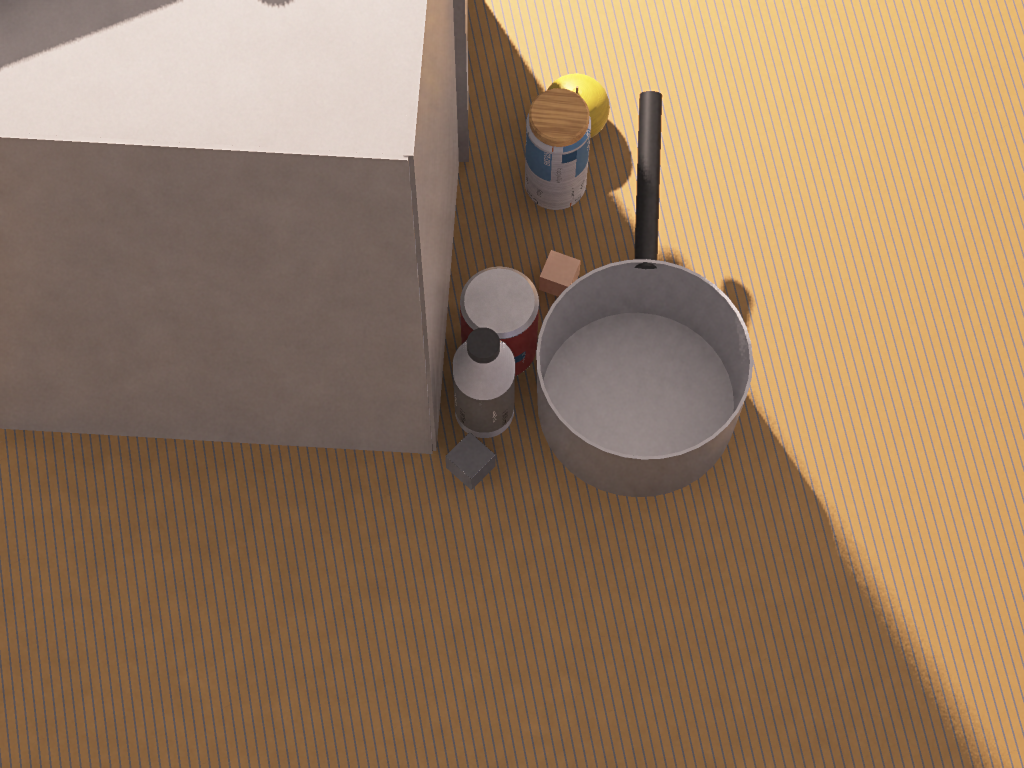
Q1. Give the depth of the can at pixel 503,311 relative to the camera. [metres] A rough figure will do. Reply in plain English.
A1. Estimated at 2.0 metres.

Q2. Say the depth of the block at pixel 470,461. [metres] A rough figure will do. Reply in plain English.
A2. Estimated at 2.0 metres.

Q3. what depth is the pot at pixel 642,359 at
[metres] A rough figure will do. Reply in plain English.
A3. The pot at pixel 642,359 sits about 2.1 metres away.

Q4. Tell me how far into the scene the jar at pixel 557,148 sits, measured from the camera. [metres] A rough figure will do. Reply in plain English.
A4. Roughly 2.0 metres from the viewpoint.

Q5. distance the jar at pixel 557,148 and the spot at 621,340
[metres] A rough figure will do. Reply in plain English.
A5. Somewhere around 0.2 metres.

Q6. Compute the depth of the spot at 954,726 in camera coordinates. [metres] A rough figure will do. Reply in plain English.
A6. The spot at 954,726 sits about 1.9 metres away.

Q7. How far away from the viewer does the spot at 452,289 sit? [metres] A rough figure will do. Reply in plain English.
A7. Estimated at 2.1 metres.

